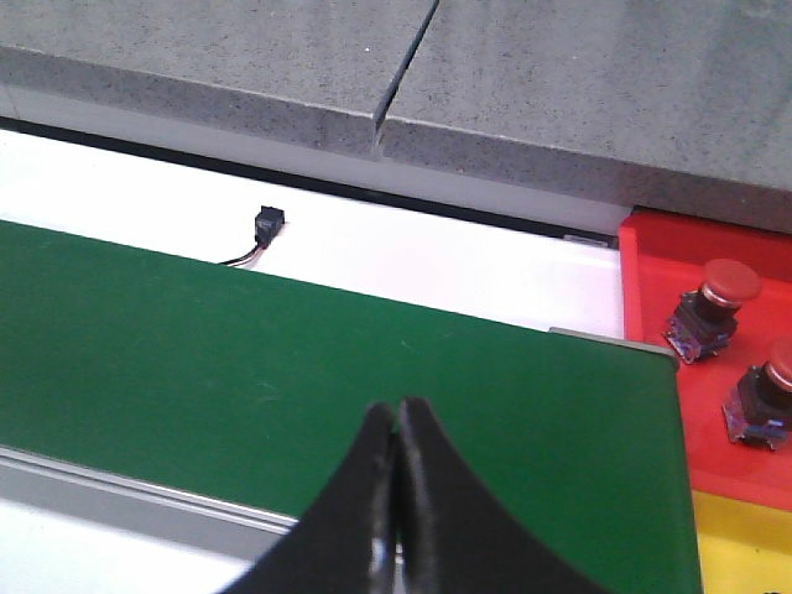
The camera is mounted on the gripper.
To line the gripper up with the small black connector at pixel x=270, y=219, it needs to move 11.0 centimetres left.
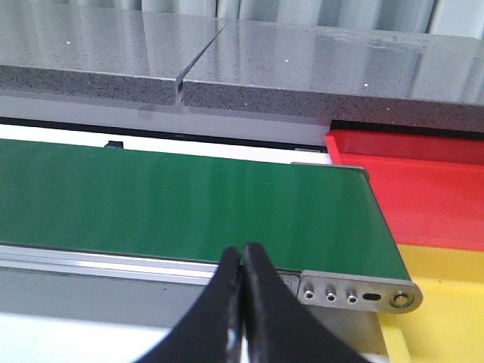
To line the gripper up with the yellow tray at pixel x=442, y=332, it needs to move 15.6 centimetres right.
